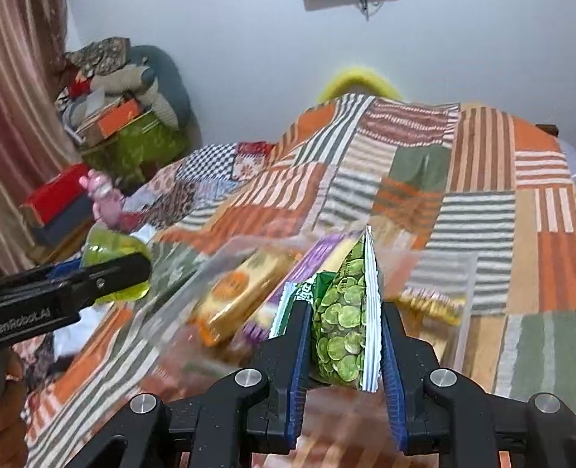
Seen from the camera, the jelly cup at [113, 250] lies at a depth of 7.6 in.
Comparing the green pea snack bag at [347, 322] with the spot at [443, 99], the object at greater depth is the spot at [443, 99].
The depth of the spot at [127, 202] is 44.4 in.
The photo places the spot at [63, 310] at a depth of 5.2 in.
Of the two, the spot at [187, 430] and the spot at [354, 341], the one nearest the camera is the spot at [187, 430].
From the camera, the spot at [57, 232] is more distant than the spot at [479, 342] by 29.3 in.
